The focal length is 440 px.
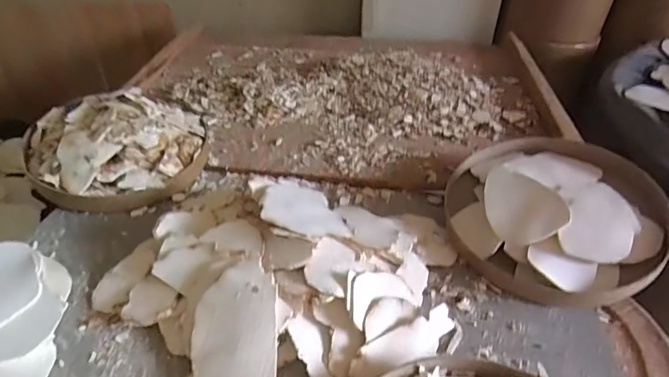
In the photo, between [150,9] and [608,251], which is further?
[150,9]

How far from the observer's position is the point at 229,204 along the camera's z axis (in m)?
0.676

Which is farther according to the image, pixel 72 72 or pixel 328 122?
pixel 72 72

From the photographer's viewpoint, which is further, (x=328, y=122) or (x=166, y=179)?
(x=328, y=122)

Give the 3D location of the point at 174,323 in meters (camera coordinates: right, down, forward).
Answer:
(-0.191, 0.162, 0.524)

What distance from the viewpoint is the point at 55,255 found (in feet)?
2.071

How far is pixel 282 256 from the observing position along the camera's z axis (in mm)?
562

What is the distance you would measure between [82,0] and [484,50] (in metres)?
1.231

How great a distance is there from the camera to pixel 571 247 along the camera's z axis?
1.904 feet

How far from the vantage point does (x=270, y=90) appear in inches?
37.24

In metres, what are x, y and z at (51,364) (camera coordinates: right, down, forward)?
(-0.318, 0.197, 0.490)

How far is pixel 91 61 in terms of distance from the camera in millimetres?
1513

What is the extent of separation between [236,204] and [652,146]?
2.626 ft

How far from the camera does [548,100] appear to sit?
914mm

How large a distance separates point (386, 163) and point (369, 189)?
64mm

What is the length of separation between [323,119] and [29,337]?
630mm

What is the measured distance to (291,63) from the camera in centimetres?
114.9

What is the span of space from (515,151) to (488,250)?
22.5cm

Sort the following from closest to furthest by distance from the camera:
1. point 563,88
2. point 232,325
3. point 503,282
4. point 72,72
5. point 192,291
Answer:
point 232,325, point 192,291, point 503,282, point 563,88, point 72,72

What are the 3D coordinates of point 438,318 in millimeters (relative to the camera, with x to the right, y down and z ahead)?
(126, 157, 529)

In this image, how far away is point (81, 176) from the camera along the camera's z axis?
2.268 feet

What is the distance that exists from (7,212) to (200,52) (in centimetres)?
64.9

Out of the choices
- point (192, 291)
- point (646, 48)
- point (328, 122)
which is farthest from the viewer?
point (646, 48)
